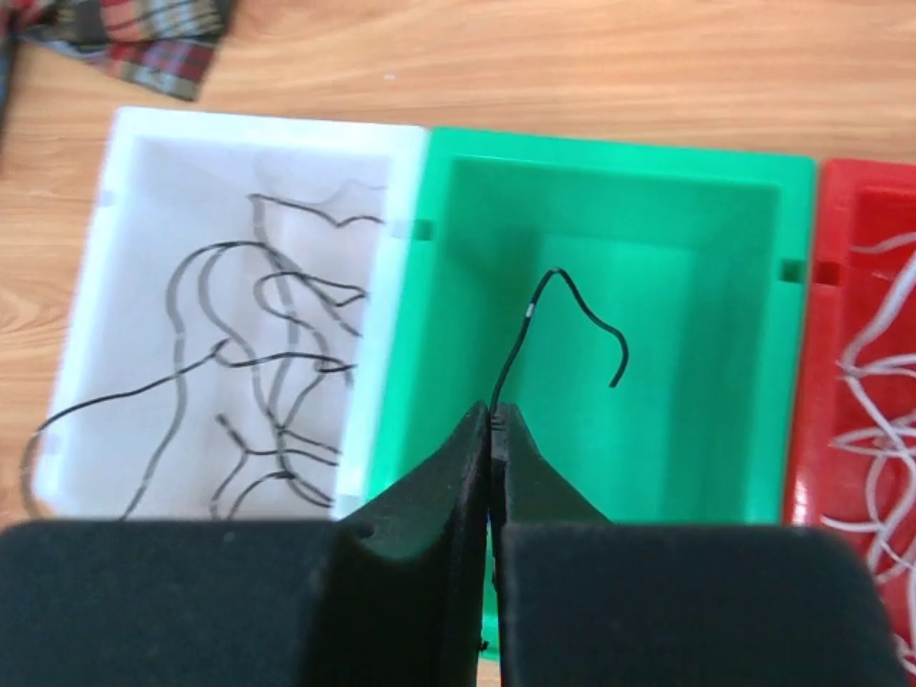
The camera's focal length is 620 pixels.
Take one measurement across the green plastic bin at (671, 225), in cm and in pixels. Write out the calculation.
Real span: about 12.0 cm
Opposite edges: (399, 306), (798, 348)
Span in pixels = sqrt((798 - 399)^2 + (348 - 306)^2) = 401 px
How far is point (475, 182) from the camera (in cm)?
21.0
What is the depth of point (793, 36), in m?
0.26
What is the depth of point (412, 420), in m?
0.19
